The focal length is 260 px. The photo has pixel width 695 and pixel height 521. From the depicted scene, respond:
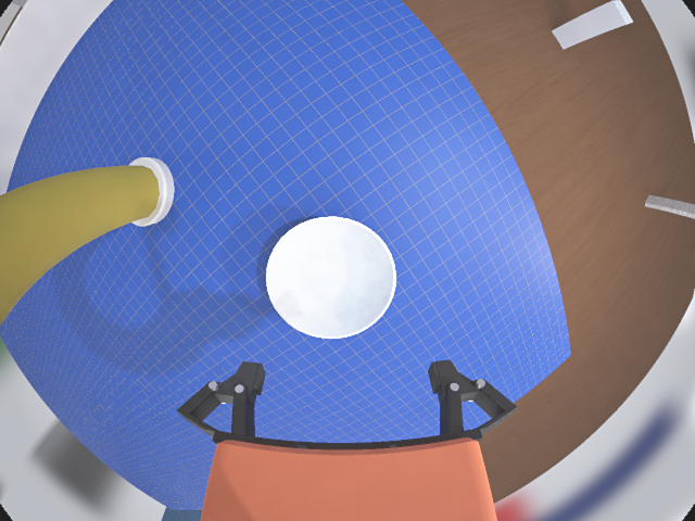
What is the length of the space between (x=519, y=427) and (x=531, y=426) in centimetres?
18.6

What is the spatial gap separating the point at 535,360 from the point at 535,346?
0.132ft

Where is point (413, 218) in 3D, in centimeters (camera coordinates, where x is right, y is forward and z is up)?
(7.8, 30.5, 5.0)

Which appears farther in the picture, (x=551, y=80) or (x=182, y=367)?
(x=551, y=80)

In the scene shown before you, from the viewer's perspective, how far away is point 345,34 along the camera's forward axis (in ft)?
0.772

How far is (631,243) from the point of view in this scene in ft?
3.804

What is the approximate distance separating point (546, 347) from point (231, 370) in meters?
0.562

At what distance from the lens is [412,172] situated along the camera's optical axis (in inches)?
11.39

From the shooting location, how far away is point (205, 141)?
26.4 centimetres

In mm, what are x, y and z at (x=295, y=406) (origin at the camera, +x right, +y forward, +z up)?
(-84, 381, -239)

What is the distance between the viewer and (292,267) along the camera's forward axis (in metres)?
0.306

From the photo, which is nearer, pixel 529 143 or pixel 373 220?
pixel 373 220

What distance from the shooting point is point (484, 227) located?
1.026ft

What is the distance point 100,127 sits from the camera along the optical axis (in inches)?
9.27

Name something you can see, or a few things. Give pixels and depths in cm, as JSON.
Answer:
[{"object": "bowl", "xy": [330, 277], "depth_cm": 31.6}]

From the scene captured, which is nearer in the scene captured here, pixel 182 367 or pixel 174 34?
pixel 174 34

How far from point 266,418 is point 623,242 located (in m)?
2.307

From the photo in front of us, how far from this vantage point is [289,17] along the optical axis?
0.732 ft
